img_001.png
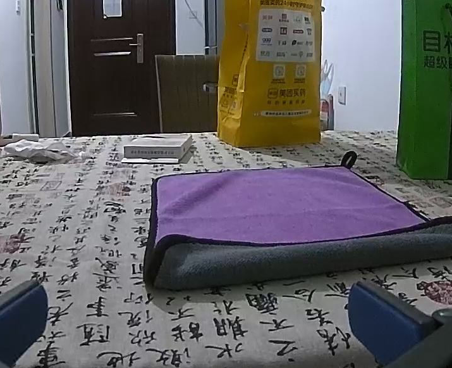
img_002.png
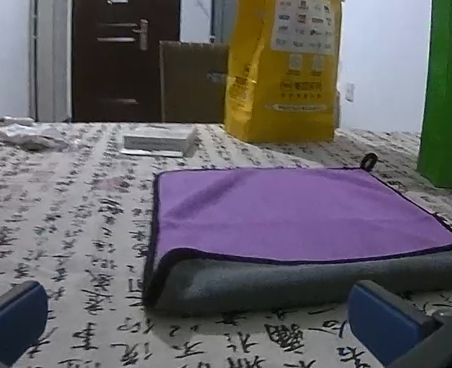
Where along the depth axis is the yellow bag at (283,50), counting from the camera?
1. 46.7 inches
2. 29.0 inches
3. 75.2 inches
2
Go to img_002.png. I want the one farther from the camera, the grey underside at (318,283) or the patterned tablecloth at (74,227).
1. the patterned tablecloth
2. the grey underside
1
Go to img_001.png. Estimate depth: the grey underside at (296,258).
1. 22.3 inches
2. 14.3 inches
2
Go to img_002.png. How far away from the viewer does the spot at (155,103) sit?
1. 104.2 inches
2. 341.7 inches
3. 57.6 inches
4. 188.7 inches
4
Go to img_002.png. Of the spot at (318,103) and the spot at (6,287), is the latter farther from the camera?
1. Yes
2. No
2
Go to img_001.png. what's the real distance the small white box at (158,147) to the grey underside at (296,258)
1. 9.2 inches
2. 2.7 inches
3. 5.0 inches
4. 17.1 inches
4
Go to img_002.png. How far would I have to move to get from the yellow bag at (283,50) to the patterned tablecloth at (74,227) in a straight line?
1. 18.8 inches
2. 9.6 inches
1
